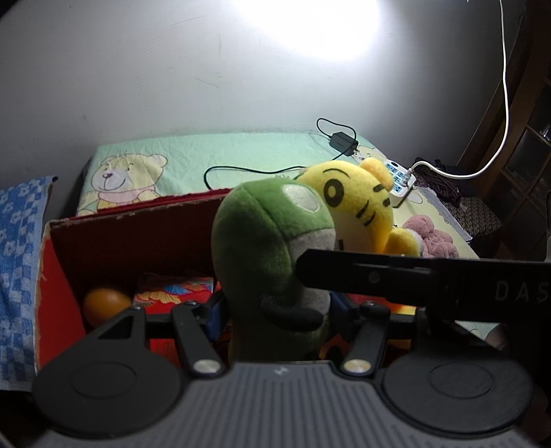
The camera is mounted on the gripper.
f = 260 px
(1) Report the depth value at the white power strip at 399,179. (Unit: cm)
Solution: 56.3
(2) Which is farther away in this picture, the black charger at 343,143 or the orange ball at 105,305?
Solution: black charger
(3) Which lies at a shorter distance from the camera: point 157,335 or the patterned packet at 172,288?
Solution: point 157,335
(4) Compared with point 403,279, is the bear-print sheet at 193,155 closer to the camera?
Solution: no
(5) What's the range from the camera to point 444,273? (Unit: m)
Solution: 0.062
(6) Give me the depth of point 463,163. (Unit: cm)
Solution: 124.6
